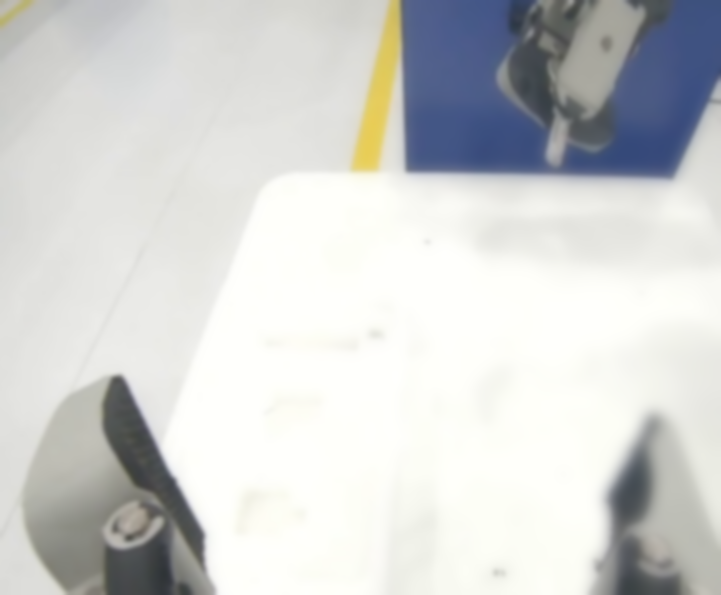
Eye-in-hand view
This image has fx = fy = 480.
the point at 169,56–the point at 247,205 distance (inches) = 52.5
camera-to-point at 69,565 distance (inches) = 3.1
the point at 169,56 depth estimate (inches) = 102.4
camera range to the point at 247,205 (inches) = 68.1
